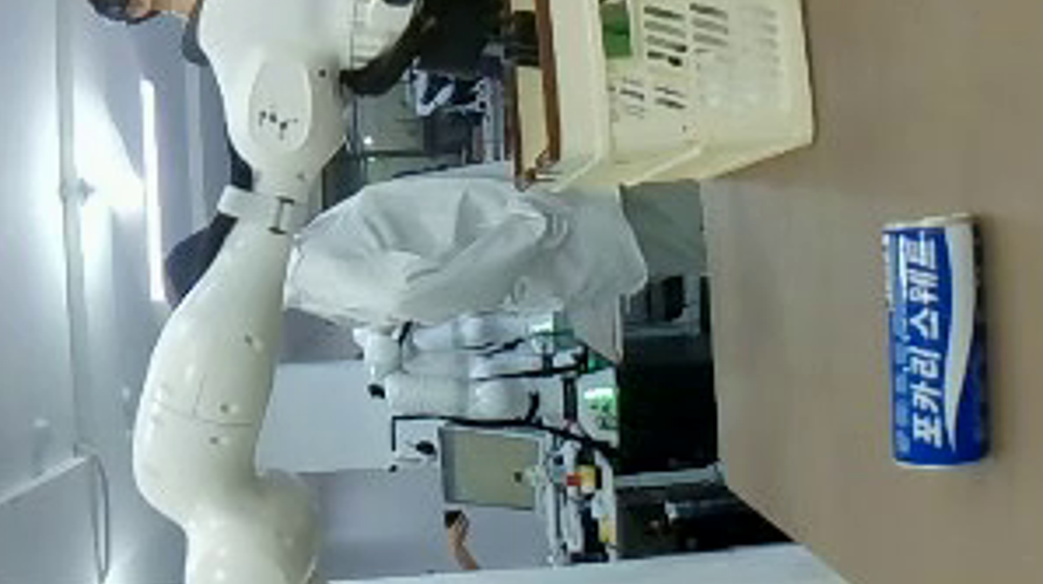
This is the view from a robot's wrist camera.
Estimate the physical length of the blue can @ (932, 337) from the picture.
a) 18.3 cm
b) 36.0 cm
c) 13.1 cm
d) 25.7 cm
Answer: c)
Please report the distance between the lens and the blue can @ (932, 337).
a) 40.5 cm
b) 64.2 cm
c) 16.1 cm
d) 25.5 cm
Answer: b)
